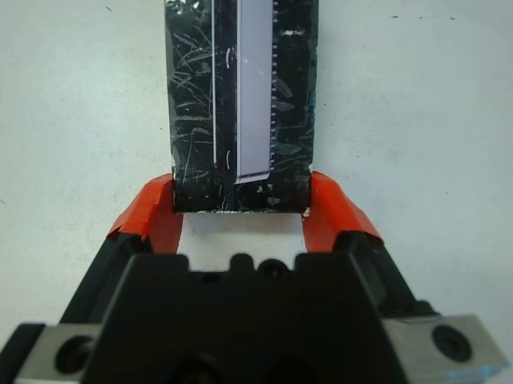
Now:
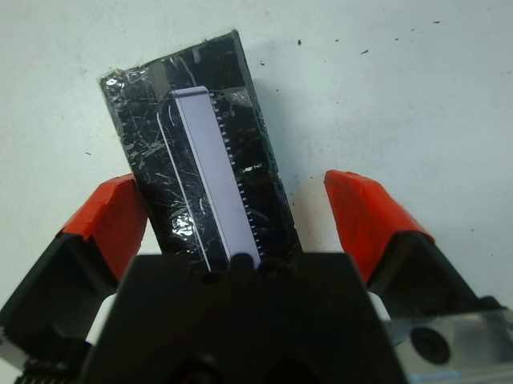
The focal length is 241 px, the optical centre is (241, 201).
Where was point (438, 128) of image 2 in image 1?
[437, 103]
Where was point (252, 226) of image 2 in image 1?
[276, 111]
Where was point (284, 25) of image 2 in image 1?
out of view
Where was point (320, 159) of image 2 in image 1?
[336, 98]
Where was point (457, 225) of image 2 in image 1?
[436, 191]
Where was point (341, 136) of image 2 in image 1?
[359, 84]
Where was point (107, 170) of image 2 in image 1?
[118, 42]
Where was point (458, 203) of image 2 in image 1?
[440, 172]
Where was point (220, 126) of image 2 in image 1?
[273, 3]
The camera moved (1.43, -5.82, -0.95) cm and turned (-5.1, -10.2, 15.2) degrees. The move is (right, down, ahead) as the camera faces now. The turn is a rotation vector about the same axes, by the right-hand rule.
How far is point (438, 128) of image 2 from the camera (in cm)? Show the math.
Match in image 1: (437, 103)
Lens distortion: small
Without the rotation = (437, 103) rotated by (5.1, 10.2, -15.2) degrees = (489, -11)
Shift in y = -11 - 128 = -139 px
Pixels from centre = -11 - 201 = -212 px
Depth = (focal length * move down - pixels from centre * move ahead) / shift = (241 * (-5.82) - (-212) * (-0.95)) / (-139) = (-1402.62 - 201.4) / (-139) = -1604.02 / (-139) = 11.5 cm
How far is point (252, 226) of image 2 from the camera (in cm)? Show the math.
Match in image 1: (276, 111)
Lens distortion: small
Without the rotation = (276, 111) rotated by (5.1, 10.2, -15.2) degrees = (293, 70)
Shift in y = 70 - 226 = -156 px
Pixels from centre = 70 - 201 = -131 px
Depth = (focal length * move down - pixels from centre * move ahead) / shift = (241 * (-5.82) - (-131) * (-0.95)) / (-156) = (-1402.62 - 124.45) / (-156) = -1527.07 / (-156) = 9.8 cm
